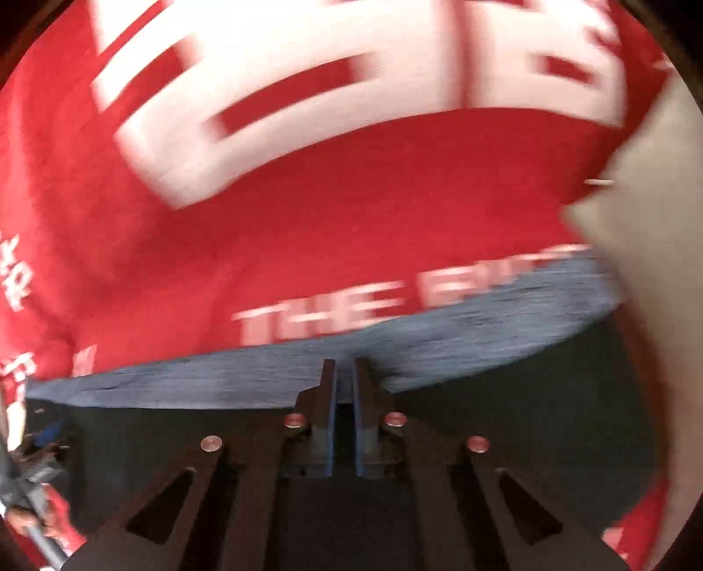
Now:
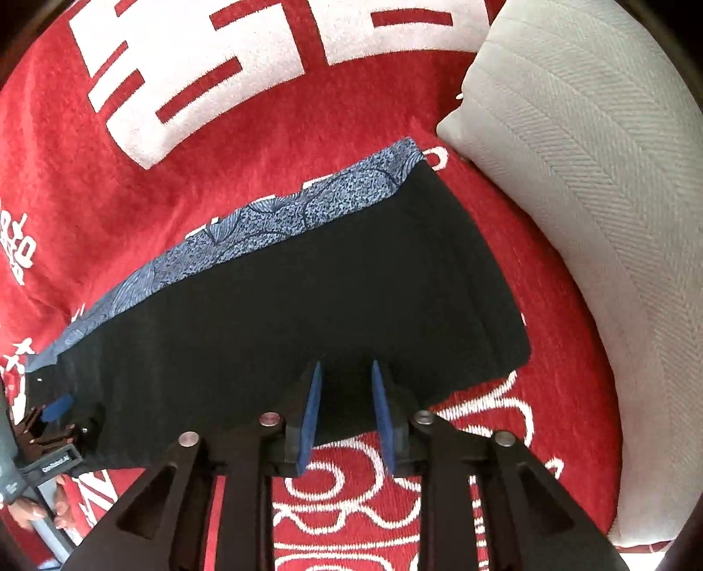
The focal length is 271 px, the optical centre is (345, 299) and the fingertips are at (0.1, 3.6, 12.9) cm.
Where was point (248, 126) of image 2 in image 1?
[348, 171]
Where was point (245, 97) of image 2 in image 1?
[351, 127]
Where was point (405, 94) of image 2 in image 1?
[552, 165]
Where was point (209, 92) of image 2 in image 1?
[300, 104]
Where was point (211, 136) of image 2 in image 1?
[289, 177]
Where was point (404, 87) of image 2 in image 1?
[549, 156]
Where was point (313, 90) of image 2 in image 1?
[447, 137]
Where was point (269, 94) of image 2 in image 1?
[387, 130]
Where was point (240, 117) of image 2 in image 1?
[337, 155]
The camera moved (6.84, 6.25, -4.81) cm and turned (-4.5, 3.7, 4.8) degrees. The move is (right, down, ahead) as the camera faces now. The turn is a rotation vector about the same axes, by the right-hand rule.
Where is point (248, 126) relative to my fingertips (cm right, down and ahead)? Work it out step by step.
Same point in image 1: (348, 171)
Lens distortion: too large to triangulate
Estimated depth ≈ 18.4 cm
Right of the camera ≈ -8.2 cm
Down from the camera ≈ -14.6 cm
Offset = (right, down, depth) - fingertips = (-8.2, -14.6, 18.4) - (0.1, 3.6, 12.9) = (-8.3, -18.2, 5.5) cm
Between the fingers? no
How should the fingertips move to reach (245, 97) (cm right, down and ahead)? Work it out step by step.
Same point in image 1: (351, 127)
Lens distortion: too large to triangulate
Estimated depth ≈ 16.0 cm
Right of the camera ≈ -7.9 cm
Down from the camera ≈ -16.0 cm
Offset = (right, down, depth) - fingertips = (-7.9, -16.0, 16.0) - (0.1, 3.6, 12.9) = (-8.0, -19.6, 3.1) cm
Between the fingers? no
